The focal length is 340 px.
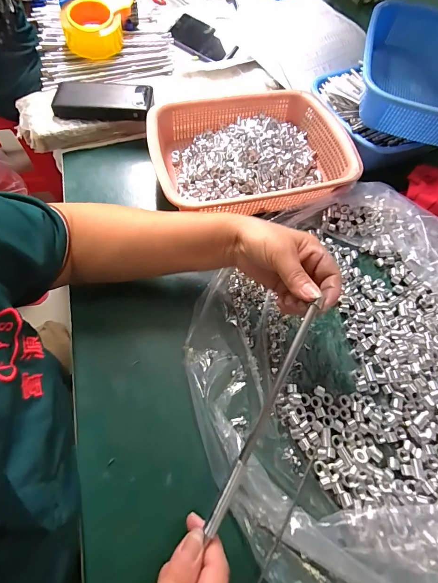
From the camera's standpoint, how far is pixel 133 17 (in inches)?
21.02

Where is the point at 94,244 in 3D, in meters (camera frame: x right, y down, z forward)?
(-0.133, -0.058, 0.358)

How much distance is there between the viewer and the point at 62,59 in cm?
52.5

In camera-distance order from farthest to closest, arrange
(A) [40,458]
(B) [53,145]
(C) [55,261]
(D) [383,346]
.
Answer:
(B) [53,145], (D) [383,346], (C) [55,261], (A) [40,458]

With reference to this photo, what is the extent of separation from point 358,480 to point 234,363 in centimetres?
15.8

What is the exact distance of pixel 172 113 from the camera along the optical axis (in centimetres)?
48.1

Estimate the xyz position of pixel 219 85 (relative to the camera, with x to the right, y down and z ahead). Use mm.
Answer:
(2, -393, 558)

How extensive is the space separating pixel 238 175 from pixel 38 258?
0.297m

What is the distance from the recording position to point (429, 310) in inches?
17.52

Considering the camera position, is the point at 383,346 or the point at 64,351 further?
the point at 64,351

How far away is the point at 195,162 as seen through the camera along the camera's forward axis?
1.638 ft

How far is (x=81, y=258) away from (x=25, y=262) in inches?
3.52

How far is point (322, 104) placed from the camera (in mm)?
502

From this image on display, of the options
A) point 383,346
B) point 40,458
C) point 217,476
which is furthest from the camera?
point 383,346

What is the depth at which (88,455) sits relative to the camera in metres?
0.377

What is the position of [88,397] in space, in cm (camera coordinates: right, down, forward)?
(-14.0, 10.3, 39.6)

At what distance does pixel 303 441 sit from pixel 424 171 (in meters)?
0.404

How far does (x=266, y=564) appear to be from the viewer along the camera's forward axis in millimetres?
349

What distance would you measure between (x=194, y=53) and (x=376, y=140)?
16.53 inches

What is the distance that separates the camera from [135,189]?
0.498 m

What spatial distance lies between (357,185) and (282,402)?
329mm

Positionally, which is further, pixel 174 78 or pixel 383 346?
pixel 174 78

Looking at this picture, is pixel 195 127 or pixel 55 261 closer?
pixel 55 261
